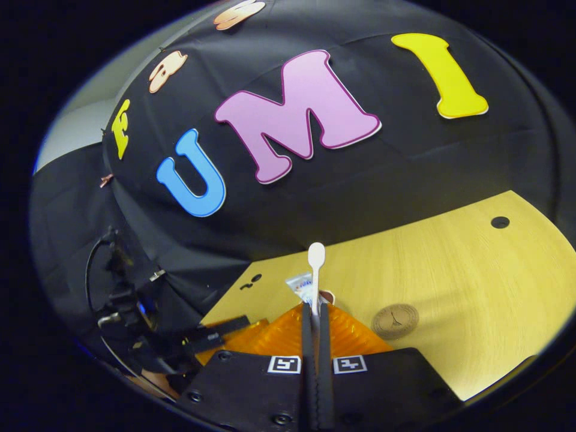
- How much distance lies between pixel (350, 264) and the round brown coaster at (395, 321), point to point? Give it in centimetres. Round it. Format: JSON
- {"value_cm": 26}
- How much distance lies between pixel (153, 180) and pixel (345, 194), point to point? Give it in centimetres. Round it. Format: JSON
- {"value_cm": 77}
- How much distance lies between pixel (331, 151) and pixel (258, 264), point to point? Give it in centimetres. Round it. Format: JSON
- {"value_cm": 62}
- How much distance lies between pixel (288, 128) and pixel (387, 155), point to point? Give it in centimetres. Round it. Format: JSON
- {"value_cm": 25}
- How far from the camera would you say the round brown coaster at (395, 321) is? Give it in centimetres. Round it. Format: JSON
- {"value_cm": 26}
